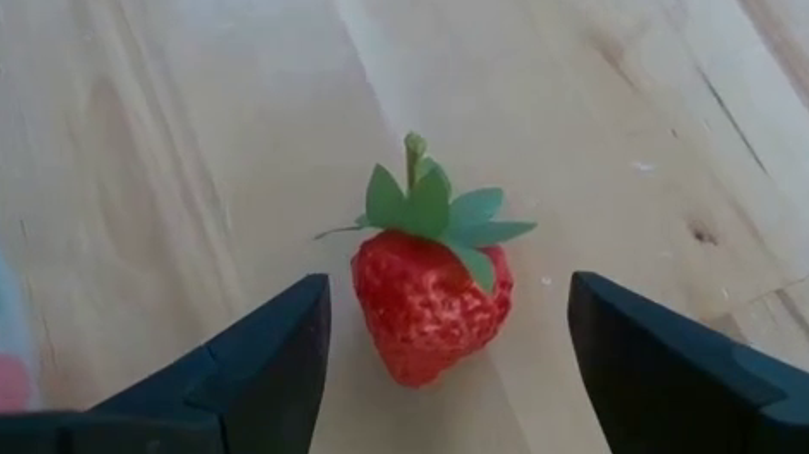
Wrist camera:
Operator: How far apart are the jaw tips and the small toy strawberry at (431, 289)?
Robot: 0.011 m
